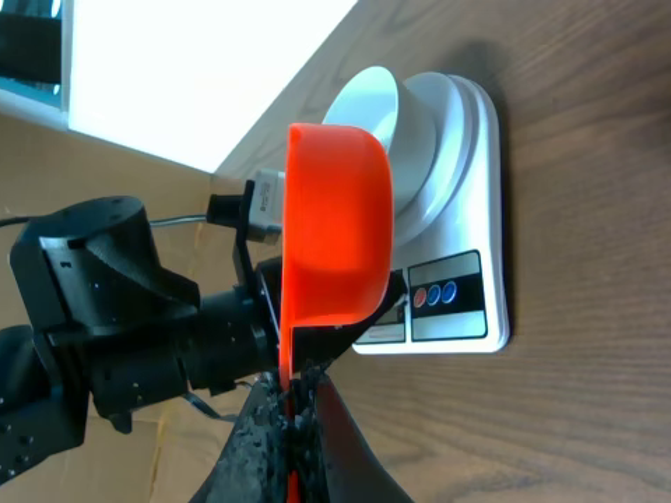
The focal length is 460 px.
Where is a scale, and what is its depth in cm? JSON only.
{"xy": [449, 319], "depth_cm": 30.0}
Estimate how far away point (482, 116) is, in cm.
30.8
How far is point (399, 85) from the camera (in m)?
0.299
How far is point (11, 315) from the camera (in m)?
0.910
